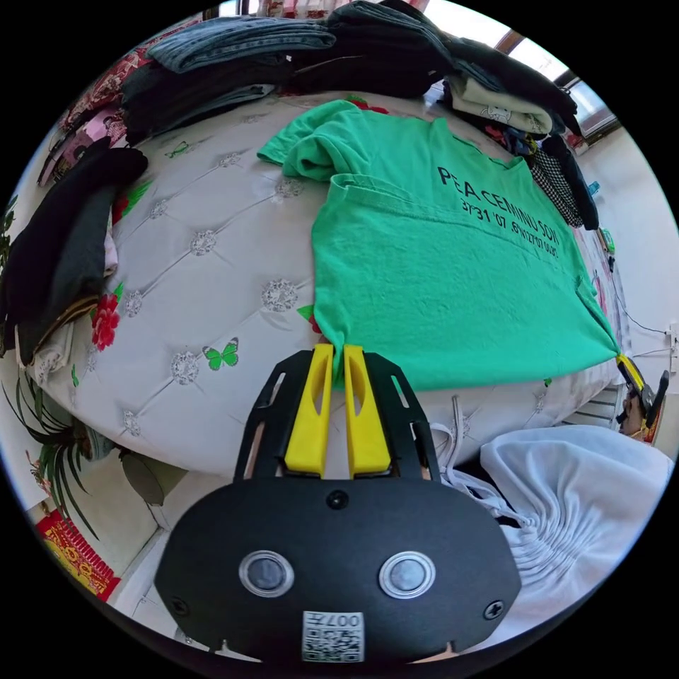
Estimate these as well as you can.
Looking through the camera, the spot at x=495, y=377 is about 23.6 cm away.
The camera's distance to the bed located at x=177, y=297 comes out to 20.8 cm.
The distance from the camera to the spot at x=407, y=269 is 24.9 cm.
Relative to the camera, the green short-sleeve shirt located at x=438, y=276 sits at a depth of 25.3 cm.
The spot at x=240, y=425 appears at a camera distance of 20.7 cm.
The distance separating the bed located at x=177, y=297 and the green short-sleeve shirt located at x=438, y=276 is roughly 36.4 cm.
By my estimate, the spot at x=241, y=283 is 22.1 cm from the camera.
Along the camera's viewing axis, the spot at x=285, y=294 is 22.7 cm out.
